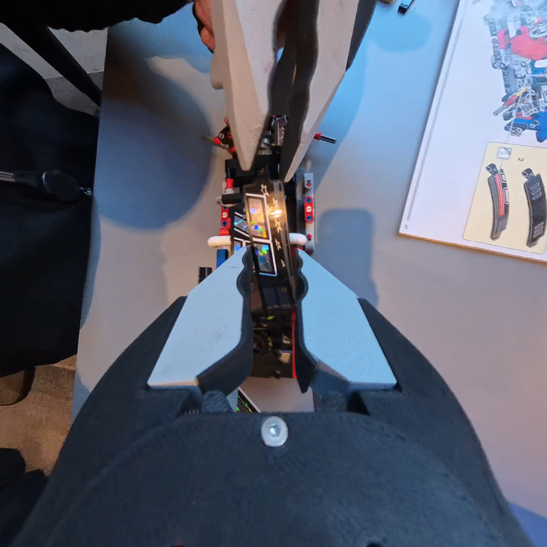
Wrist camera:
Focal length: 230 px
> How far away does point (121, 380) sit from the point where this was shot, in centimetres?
The camera is 6.4 cm from point (121, 380).
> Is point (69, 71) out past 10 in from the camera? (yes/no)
Yes.
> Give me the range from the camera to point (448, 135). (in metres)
I'd estimate 0.201 m.
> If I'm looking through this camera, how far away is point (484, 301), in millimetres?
Somewhere near 193 mm.
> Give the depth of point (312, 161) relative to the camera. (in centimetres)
Roughly 22.7 cm.
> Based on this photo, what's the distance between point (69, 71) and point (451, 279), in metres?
That's roughly 0.743 m.
